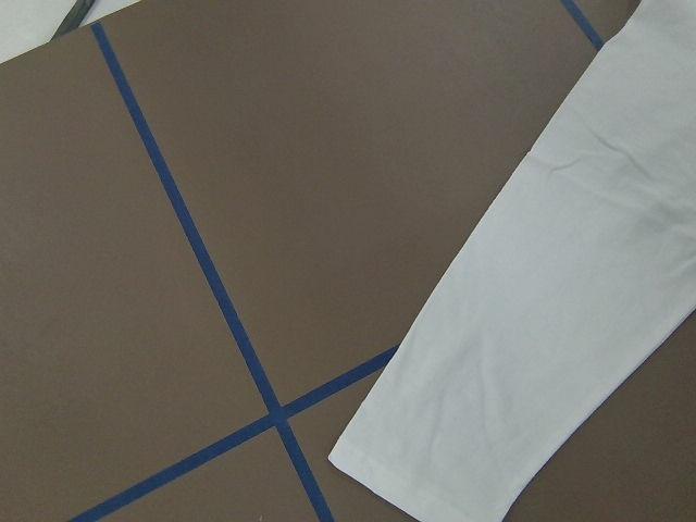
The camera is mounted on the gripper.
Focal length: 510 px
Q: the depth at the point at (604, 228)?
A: Approximately 41.8 centimetres.
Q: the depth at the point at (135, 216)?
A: Approximately 42.6 centimetres.
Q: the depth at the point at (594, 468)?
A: Approximately 37.7 centimetres.
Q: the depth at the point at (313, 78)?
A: Approximately 45.4 centimetres.
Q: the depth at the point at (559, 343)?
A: Approximately 39.8 centimetres.
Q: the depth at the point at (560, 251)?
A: Approximately 41.4 centimetres.
